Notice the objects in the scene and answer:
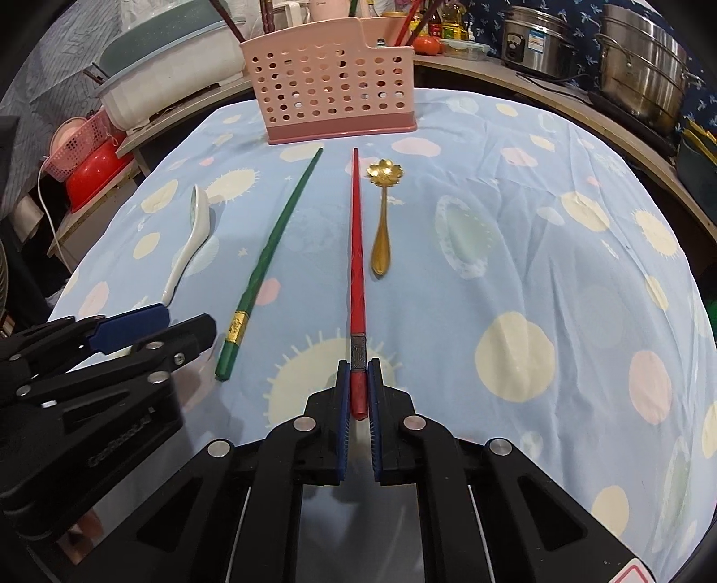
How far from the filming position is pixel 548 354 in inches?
4.67

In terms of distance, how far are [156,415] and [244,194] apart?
21.9 cm

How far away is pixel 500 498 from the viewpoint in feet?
0.154

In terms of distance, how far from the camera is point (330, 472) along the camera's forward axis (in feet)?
0.202

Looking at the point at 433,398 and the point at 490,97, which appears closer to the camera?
the point at 433,398

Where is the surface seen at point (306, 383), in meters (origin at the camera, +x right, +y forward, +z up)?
(-0.026, 0.127, -0.039)

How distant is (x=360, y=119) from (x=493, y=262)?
227 millimetres

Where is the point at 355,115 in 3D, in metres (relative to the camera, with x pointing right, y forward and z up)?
(-0.005, 0.261, 0.208)

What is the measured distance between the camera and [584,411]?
9.8cm

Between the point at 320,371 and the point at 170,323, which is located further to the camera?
the point at 170,323

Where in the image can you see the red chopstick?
[356,251]

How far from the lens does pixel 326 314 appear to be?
14.7cm

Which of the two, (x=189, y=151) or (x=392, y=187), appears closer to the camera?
(x=392, y=187)

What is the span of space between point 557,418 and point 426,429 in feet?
0.274

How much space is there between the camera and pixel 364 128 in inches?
10.73

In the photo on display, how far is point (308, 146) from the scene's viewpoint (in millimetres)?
269

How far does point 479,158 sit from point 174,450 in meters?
0.325

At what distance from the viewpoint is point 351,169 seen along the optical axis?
22.7cm

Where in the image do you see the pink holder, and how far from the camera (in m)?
[332,76], 0.220 m
